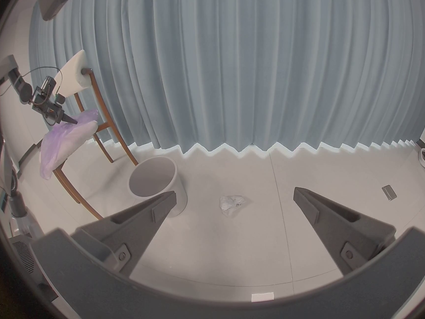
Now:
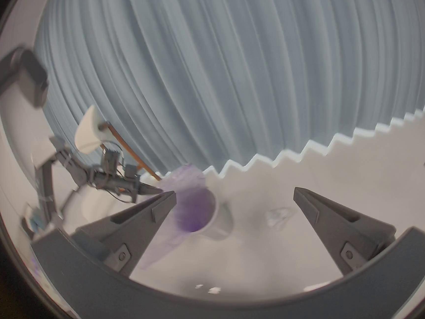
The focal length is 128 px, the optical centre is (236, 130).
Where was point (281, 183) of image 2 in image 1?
[242, 173]
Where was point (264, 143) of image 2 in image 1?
[234, 132]
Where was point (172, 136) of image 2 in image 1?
[147, 103]
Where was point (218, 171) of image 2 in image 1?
[183, 151]
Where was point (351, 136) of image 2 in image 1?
[316, 147]
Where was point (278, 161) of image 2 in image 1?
[244, 154]
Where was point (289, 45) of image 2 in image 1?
[280, 48]
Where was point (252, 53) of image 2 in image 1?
[246, 45]
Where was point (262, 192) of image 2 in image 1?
[221, 178]
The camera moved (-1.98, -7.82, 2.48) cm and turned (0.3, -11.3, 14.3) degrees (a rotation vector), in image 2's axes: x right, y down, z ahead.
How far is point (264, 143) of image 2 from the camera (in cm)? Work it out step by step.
Same point in image 1: (234, 132)
Lens distortion: small
With the camera's turn undone = (234, 132) rotated by (-0.3, 11.3, -14.3) degrees = (260, 130)
Parallax in y = 130 − 143 = -13 px
Pixels from centre = 130 − 130 = 0 px
Depth = (focal length × move down − pixels from centre × move ahead) ÷ parallax = (128 × (-7.82) − 0 × 2.48) ÷ (-13) = (-1000.96 − 0) ÷ (-13) = -1000.96 ÷ (-13) = 77.0 cm
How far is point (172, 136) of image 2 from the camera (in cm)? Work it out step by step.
Same point in image 1: (147, 103)
Lens distortion: too large to triangulate
Estimated depth ≈ 77.2 cm
